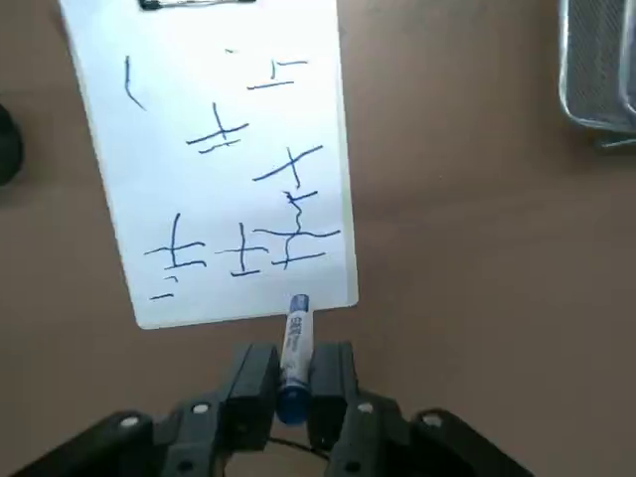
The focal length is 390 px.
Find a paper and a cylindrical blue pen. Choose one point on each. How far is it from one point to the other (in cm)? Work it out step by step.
Paper: at (215, 109), depth ≈ 33.6 cm
Cylindrical blue pen: at (294, 395), depth ≈ 12.6 cm
Offset across the image ≈ 18.7 cm
Depth offset = 33.6 − 12.6 = 21.0 cm
Straight-line distance = √(offset across the image² + depth offset²) = √(18.7² + 21.0²) = 28.1 cm
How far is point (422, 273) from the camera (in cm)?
38.9
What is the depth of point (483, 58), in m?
0.340
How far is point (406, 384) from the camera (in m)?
0.421
